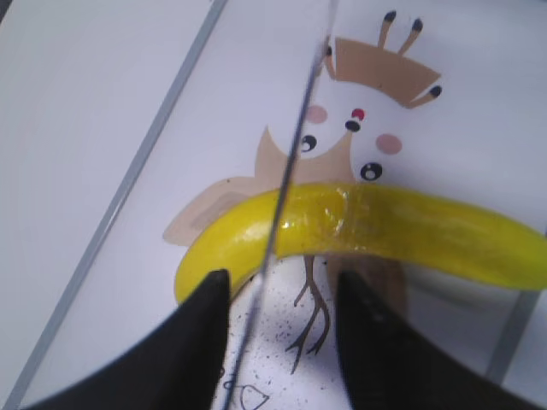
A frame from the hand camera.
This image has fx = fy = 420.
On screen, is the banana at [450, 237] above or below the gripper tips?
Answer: above
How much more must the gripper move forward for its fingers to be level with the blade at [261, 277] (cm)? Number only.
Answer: 8.8
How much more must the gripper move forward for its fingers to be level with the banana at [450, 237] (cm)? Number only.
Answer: 6.0
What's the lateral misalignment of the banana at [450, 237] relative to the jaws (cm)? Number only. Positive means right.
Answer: 7.1
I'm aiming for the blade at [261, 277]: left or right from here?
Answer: left
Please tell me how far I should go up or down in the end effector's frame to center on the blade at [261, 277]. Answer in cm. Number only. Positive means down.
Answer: 4.6
